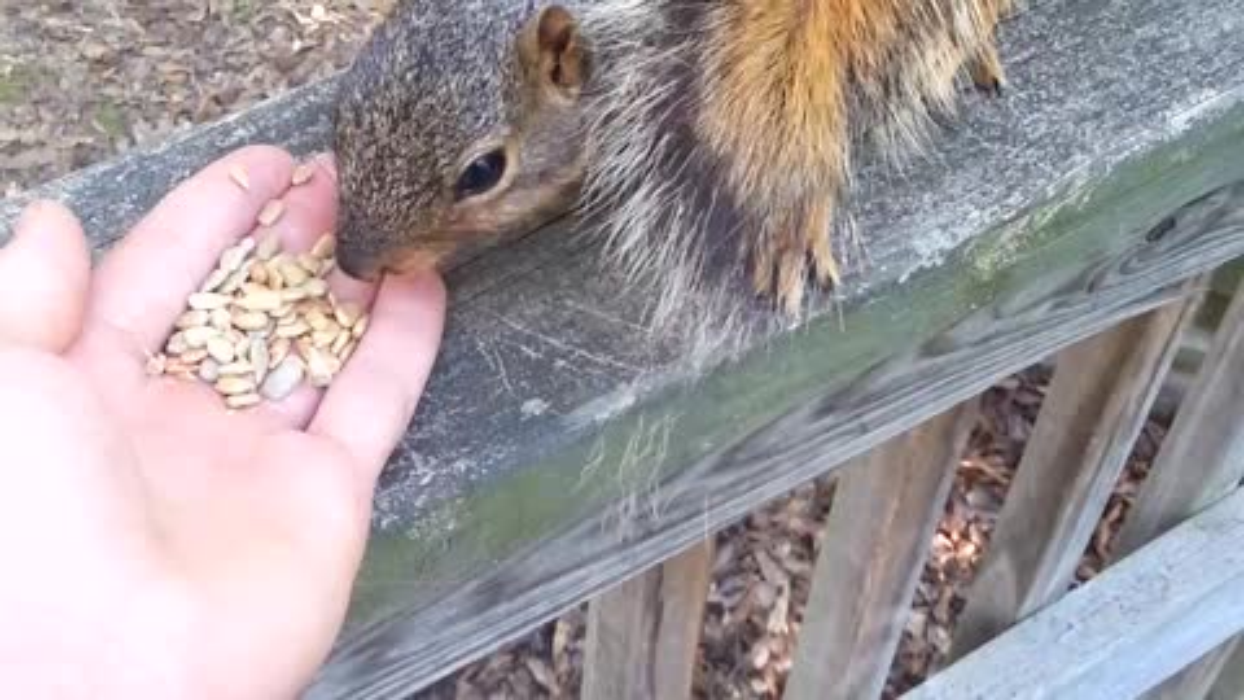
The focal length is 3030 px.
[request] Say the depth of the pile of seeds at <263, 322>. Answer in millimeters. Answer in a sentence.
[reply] Relative to the camera, the pile of seeds at <263, 322> sits at a depth of 865 mm.
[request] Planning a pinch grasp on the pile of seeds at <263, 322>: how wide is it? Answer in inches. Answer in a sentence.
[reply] To grasp the pile of seeds at <263, 322>, the gripper must open about 2.4 in.
